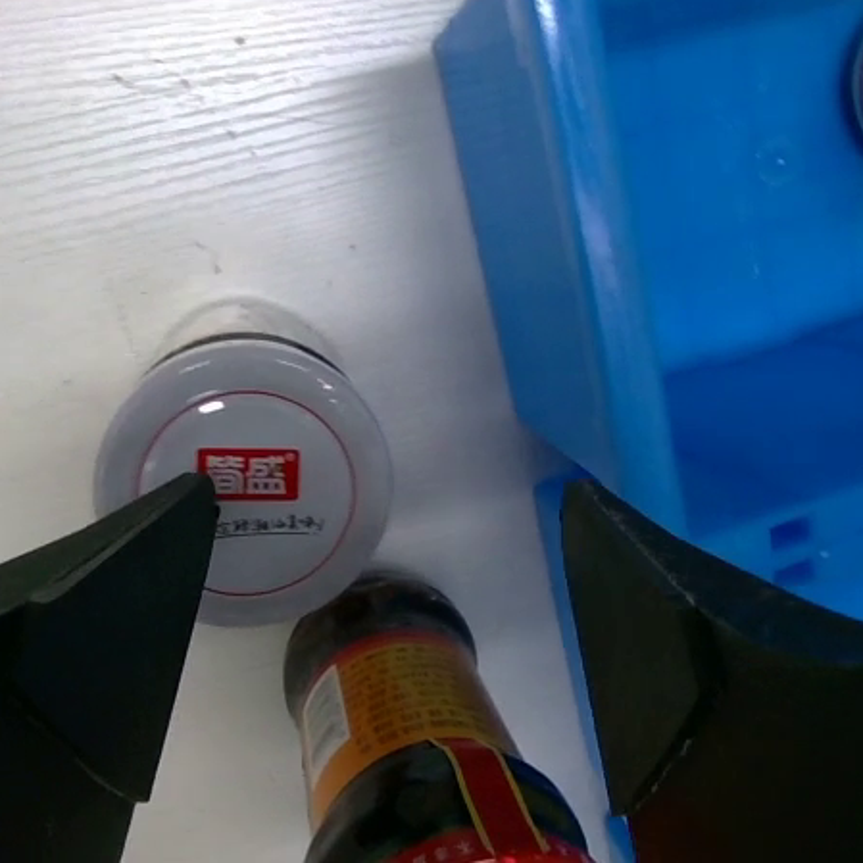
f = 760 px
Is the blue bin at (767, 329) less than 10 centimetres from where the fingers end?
no
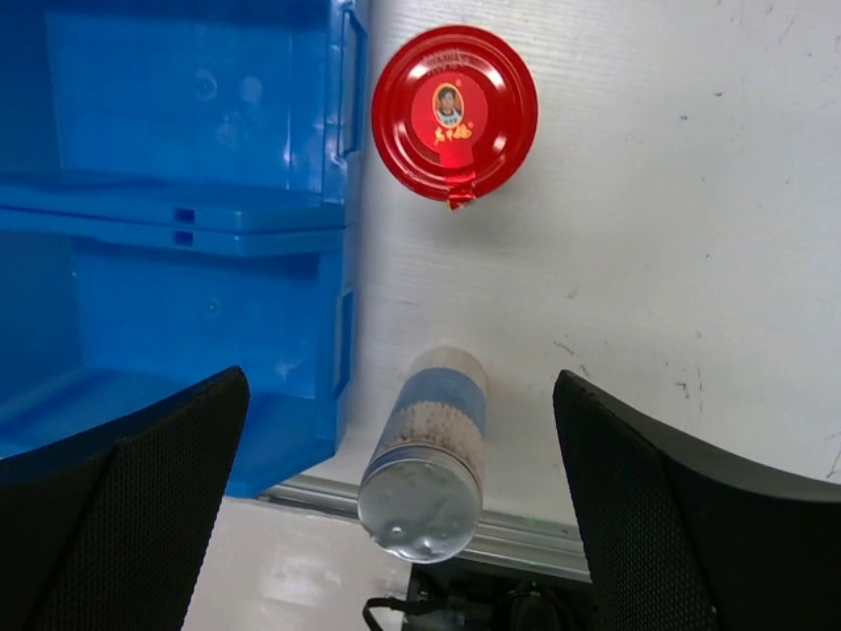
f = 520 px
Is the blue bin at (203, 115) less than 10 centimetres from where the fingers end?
no
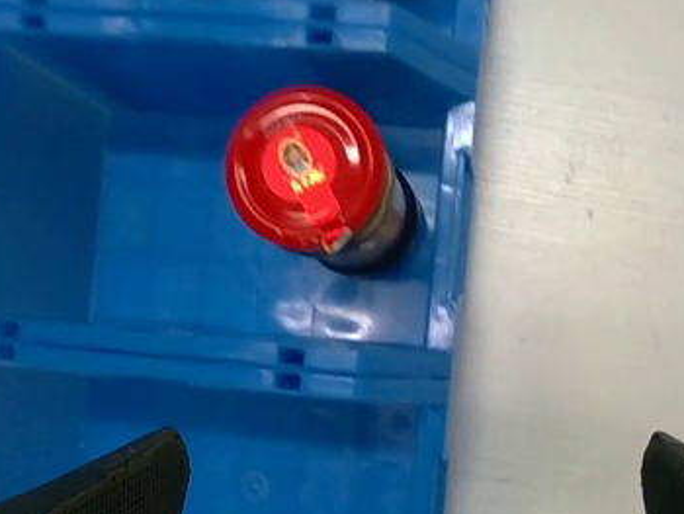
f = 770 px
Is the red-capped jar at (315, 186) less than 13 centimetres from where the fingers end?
no
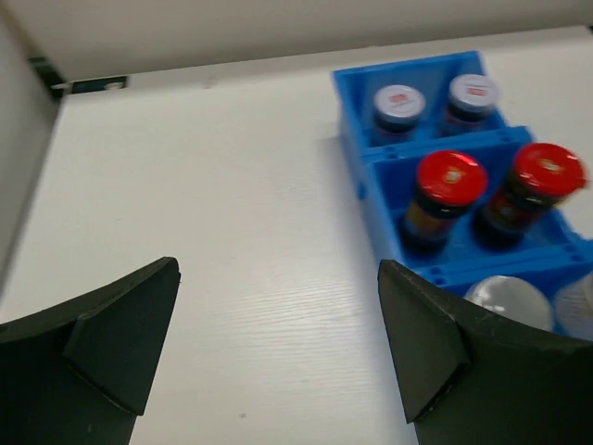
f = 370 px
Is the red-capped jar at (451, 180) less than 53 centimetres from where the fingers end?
yes
